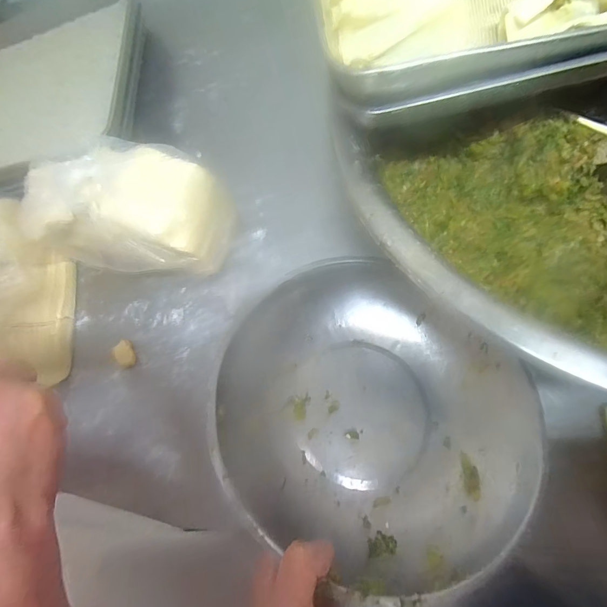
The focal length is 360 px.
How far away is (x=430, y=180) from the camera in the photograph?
1.391 ft

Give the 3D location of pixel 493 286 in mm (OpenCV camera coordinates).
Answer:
(191, -17, 366)

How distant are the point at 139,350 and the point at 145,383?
0.153 ft

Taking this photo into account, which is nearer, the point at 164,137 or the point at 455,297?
the point at 455,297

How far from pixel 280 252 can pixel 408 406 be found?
0.261 metres

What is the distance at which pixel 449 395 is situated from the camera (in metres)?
0.328

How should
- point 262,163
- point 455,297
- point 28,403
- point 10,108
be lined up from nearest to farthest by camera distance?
point 28,403
point 455,297
point 262,163
point 10,108

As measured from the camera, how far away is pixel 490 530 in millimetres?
258

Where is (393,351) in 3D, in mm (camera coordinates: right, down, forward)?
(87, 46, 351)

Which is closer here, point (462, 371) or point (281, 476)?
point (281, 476)

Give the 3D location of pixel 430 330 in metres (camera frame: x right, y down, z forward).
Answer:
(0.122, 0.026, 0.351)

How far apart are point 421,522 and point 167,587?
0.773ft

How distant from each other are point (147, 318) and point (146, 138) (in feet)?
1.011

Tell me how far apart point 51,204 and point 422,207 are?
0.430 meters

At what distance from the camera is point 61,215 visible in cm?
42.6

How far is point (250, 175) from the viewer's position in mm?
546

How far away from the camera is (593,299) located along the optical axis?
1.172 ft

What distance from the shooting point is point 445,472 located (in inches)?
11.81

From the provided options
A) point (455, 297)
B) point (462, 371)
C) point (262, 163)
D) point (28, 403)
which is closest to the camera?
point (28, 403)

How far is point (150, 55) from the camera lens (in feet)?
2.286

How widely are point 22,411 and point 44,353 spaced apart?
1.203 feet

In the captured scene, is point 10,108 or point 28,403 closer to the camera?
point 28,403

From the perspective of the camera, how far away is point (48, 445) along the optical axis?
0.625ft
